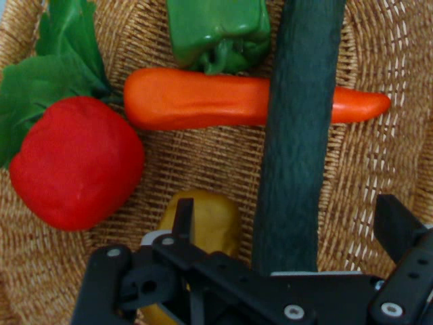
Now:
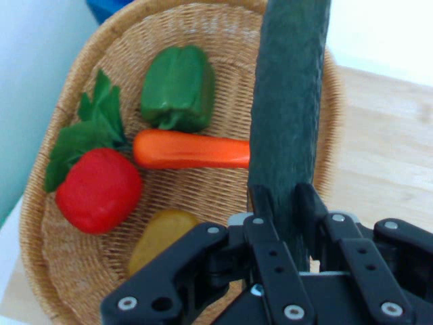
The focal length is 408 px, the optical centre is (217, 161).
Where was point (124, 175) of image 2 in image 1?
[113, 139]
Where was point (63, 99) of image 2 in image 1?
[10, 17]
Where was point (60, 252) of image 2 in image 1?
[27, 255]
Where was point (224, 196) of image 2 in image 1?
hidden
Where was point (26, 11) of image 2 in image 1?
out of view
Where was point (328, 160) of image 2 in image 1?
out of view
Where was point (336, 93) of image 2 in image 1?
out of view
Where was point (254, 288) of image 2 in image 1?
on the gripper
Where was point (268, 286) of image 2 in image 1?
on the gripper
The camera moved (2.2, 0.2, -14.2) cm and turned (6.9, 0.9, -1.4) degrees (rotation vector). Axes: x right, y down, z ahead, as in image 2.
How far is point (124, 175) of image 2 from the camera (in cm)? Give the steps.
Match in image 1: (113, 139)
Lens distortion: small
Without the rotation = (113, 139) rotated by (-6.9, -0.9, 1.4) degrees = (106, 186)
Shift in x = 106 - 124 = -18 px
Pixels from centre = 106 - 217 = -111 px
Depth = (focal length * move right - pixels from centre * move ahead) / shift = (408 * 2.2 - (-111) * (-14.2)) / (-18) = (897.6 - 1576.2) / (-18) = -678.6 / (-18) = 37.7 cm
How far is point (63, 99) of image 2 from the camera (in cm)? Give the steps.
Match in image 1: (10, 17)
Lens distortion: small
Without the rotation = (10, 17) rotated by (-6.9, -0.9, 1.4) degrees = (12, 64)
Shift in x = 12 - 63 = -51 px
Pixels from centre = 12 - 217 = -205 px
Depth = (focal length * move right - pixels from centre * move ahead) / shift = (408 * 2.2 - (-205) * (-14.2)) / (-51) = (897.6 - 2911) / (-51) = -2013.4 / (-51) = 39.5 cm
